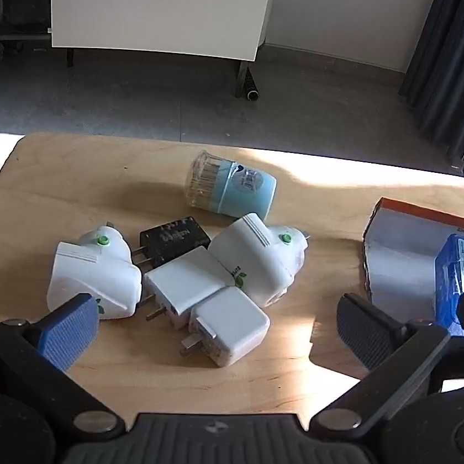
Assess: is the small white charger too wide for a finger spread of 10 cm? Answer yes or no.
No
The blue-labelled jar stays where it is. Does the small white charger need to move up or down in the image to get there?
up
Against the small white charger, is the black adapter down or up in the picture?
up
